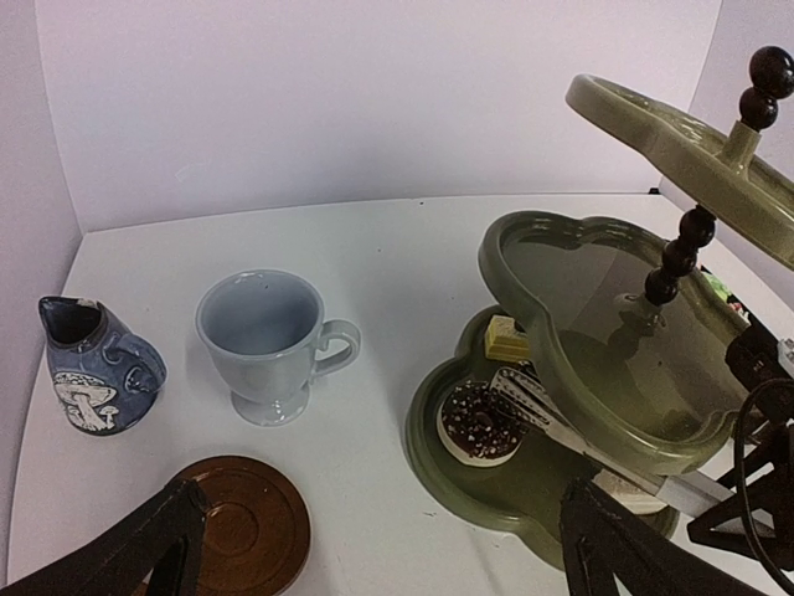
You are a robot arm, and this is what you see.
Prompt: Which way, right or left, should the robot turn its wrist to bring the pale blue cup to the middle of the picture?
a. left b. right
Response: a

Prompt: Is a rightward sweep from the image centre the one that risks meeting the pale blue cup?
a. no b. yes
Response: a

